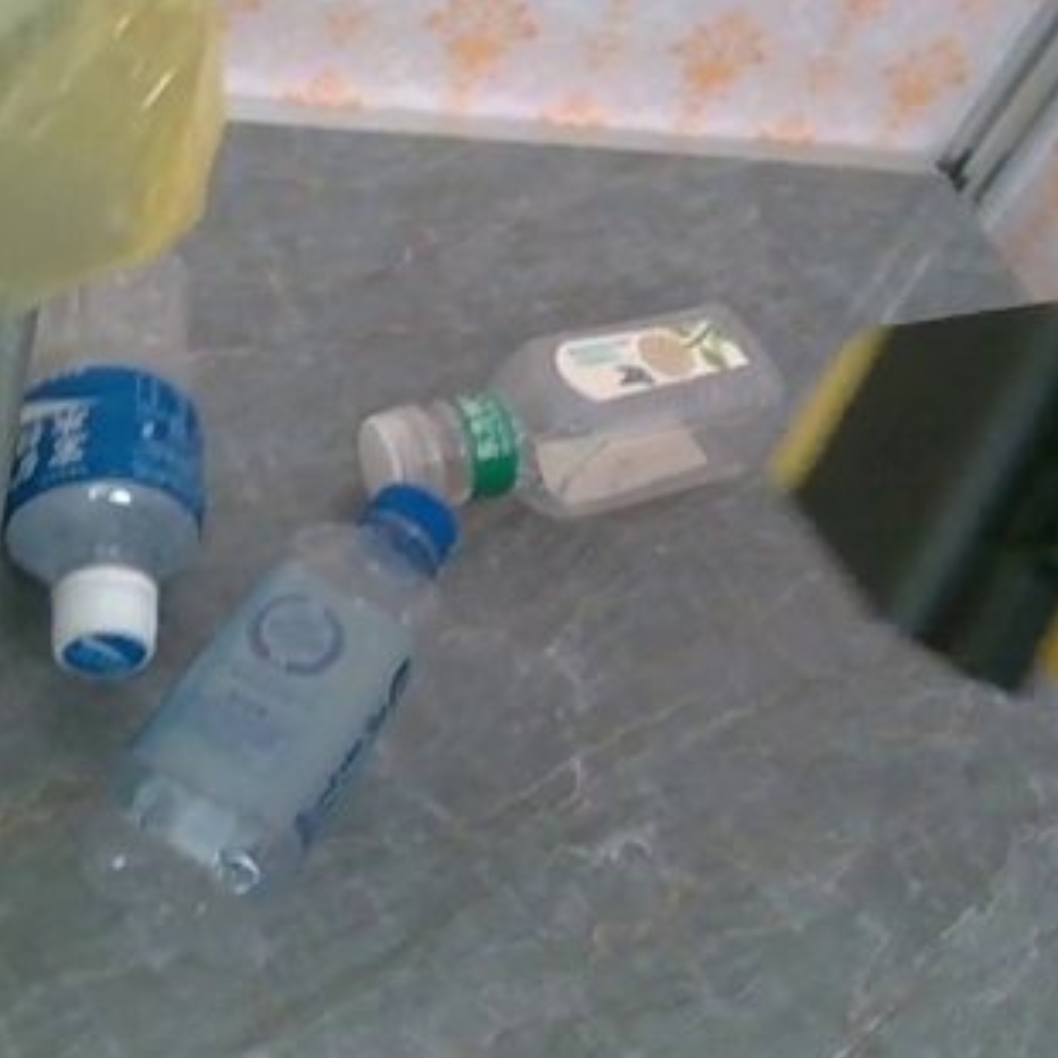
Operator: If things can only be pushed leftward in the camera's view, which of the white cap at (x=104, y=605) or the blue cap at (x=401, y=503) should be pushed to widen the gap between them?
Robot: The white cap
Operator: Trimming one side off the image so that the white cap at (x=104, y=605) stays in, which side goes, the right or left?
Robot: Right
